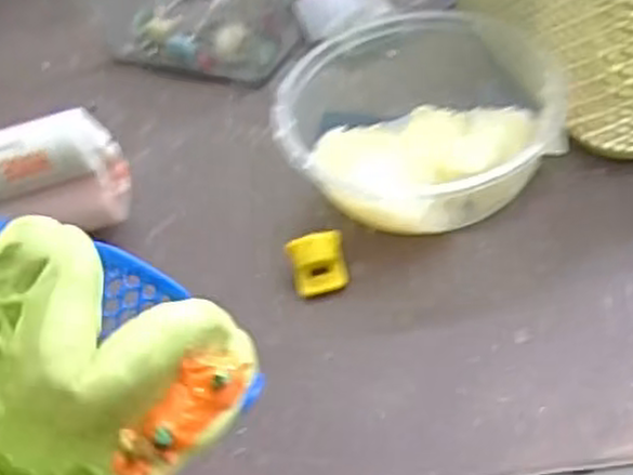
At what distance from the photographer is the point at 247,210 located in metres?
0.318

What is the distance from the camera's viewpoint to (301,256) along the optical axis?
0.279m

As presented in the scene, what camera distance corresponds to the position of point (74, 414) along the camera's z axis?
0.181 m

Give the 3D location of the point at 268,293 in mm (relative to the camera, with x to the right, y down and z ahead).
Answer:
(-16, 20, 286)

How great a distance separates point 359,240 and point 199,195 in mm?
73

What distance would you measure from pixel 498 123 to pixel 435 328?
84 millimetres

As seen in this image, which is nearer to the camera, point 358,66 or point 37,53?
point 358,66

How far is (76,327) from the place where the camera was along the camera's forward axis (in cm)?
18.9

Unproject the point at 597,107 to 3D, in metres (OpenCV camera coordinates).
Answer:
(0.101, -0.047, 0.274)

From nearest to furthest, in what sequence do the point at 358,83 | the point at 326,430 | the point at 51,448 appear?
the point at 51,448
the point at 326,430
the point at 358,83

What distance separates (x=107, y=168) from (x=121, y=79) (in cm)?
10.0

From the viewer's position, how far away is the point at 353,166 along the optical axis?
11.05 inches

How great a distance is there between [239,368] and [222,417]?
0.013 m

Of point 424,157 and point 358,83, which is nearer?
point 424,157

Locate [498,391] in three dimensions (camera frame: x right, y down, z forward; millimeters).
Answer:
(57, 48, 240)

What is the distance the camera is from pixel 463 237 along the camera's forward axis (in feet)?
0.937

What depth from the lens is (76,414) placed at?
181 mm

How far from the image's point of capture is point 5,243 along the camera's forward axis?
0.646ft

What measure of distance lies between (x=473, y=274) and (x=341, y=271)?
47 mm

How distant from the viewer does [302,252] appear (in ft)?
0.914

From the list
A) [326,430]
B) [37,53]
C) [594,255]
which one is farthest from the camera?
[37,53]

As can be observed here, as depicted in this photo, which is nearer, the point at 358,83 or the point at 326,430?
the point at 326,430

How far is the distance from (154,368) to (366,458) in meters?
0.079
